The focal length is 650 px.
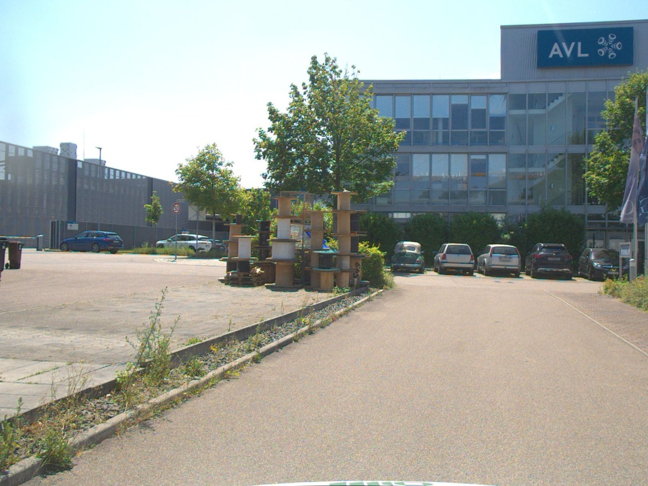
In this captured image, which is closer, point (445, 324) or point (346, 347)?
point (346, 347)

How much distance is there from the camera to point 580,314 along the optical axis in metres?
14.5

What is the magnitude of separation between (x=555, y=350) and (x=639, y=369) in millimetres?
1498

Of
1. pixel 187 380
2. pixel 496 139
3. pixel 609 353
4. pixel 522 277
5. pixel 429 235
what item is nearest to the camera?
pixel 187 380

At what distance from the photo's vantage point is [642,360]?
8.83 meters

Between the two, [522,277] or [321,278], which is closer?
[321,278]

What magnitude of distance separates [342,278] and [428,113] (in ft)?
80.3

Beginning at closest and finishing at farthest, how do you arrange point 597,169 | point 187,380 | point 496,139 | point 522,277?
point 187,380 → point 522,277 → point 597,169 → point 496,139

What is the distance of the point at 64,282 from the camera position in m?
20.0

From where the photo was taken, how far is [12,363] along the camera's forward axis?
23.9ft

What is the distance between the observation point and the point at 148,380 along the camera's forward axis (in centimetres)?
629

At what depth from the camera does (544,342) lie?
34.4 feet

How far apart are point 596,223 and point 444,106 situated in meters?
13.3

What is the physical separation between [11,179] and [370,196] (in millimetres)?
40125

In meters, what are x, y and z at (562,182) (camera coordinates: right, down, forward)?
(15.46, -3.73, 41.83)

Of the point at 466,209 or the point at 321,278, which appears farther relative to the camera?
the point at 466,209

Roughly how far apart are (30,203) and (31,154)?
14.7ft

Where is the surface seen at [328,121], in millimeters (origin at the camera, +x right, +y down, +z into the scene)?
(241, -5817, 32902)

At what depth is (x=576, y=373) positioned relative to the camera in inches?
313

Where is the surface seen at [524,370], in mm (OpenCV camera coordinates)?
(2479, 1511, 8029)

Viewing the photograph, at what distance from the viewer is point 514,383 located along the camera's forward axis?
732cm

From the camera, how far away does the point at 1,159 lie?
194 ft

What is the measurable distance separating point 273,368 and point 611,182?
28.7m
